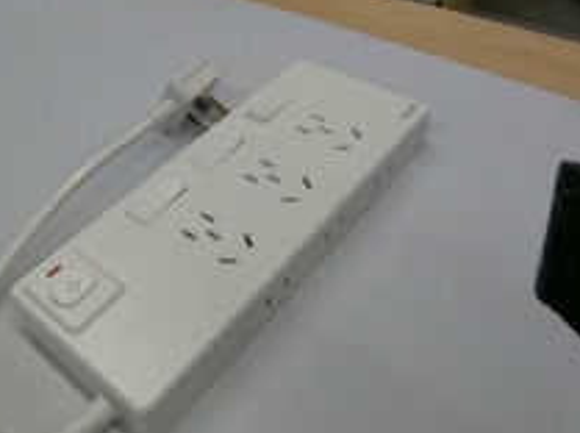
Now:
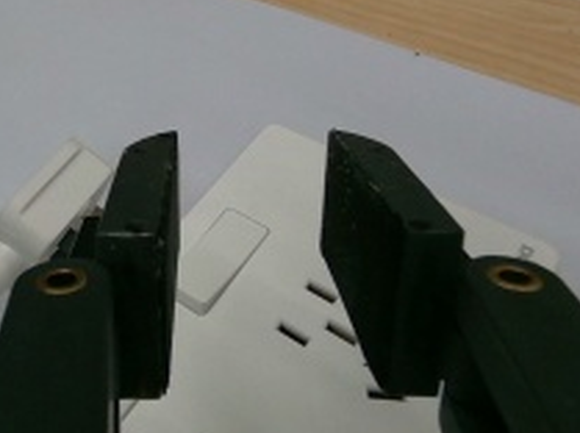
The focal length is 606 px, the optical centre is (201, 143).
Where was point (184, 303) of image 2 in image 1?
[255, 119]
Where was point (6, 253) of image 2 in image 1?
[170, 104]
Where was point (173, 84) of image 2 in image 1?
[246, 53]
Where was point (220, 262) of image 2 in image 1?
[273, 105]
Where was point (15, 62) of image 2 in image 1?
[154, 41]
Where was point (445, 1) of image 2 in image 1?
[412, 22]
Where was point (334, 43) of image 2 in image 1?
[339, 36]
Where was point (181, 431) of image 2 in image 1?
[254, 157]
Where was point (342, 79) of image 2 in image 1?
[341, 52]
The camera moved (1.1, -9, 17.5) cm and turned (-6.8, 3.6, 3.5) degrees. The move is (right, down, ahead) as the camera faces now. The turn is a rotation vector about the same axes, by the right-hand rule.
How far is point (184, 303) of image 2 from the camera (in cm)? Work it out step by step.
Same point in image 1: (255, 119)
Lens distortion: small
With the camera's turn undone = (255, 119) rotated by (6.8, -3.6, -3.5) degrees = (213, 44)
Shift in y = 44 - 303 = -259 px
Pixels from centre = 44 - 143 = -99 px
Depth = (focal length · move down - pixels from centre · move ahead) / shift = (606 · (-9) - (-99) · 17.5) / (-259) = (-5454 - (-1732.5)) / (-259) = -3721.5 / (-259) = 14.4 cm
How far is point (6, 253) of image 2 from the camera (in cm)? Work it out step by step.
Same point in image 1: (170, 104)
Lens distortion: small
With the camera's turn undone = (170, 104) rotated by (6.8, -3.6, -3.5) degrees = (126, 34)
Shift in y = 34 - 253 = -219 px
Pixels from centre = 34 - 143 = -109 px
Depth = (focal length · move down - pixels from centre · move ahead) / shift = (606 · (-9) - (-109) · 17.5) / (-219) = (-5454 - (-1907.5)) / (-219) = -3546.5 / (-219) = 16.2 cm
